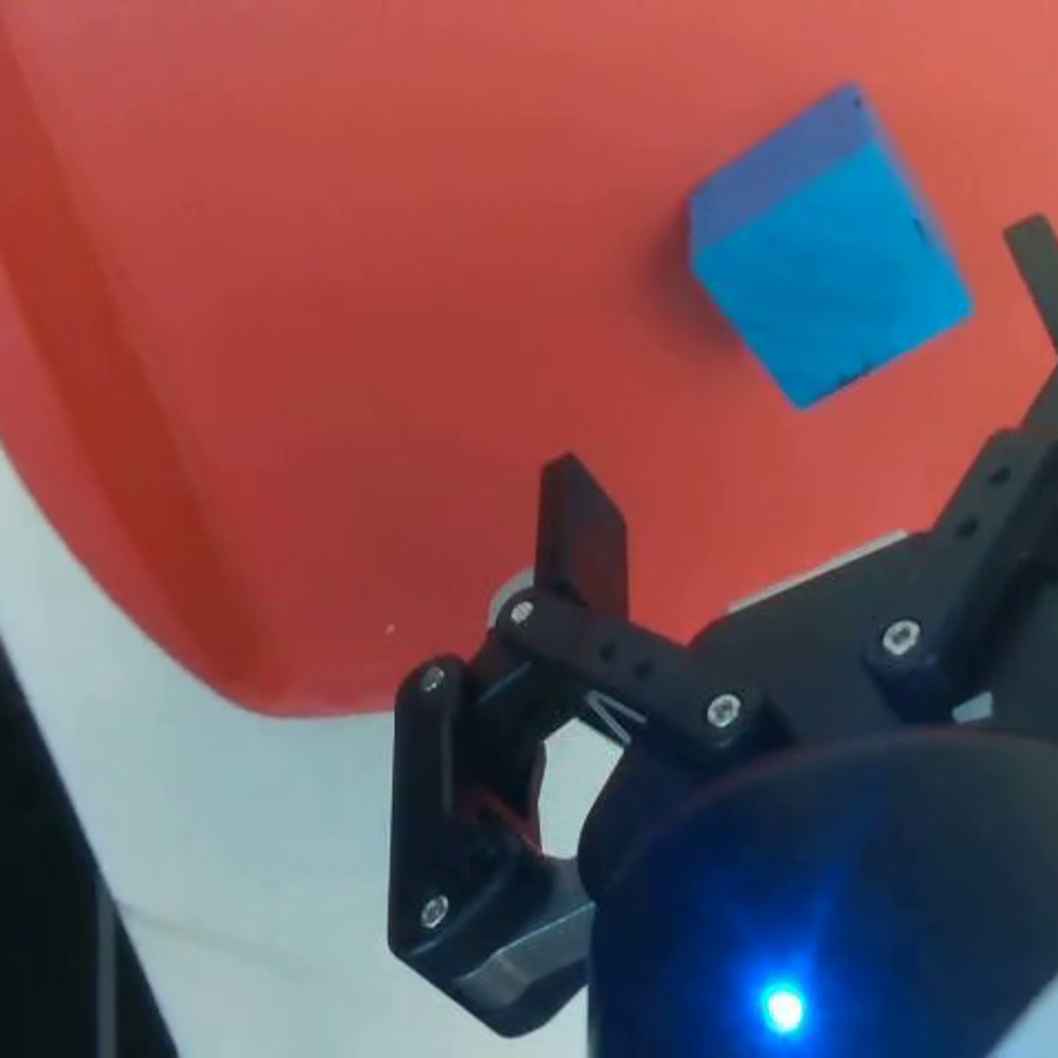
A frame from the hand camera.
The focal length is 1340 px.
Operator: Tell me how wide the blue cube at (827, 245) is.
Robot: Approx. 0.052 m
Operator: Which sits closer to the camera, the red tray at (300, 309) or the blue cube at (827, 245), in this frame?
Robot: The blue cube
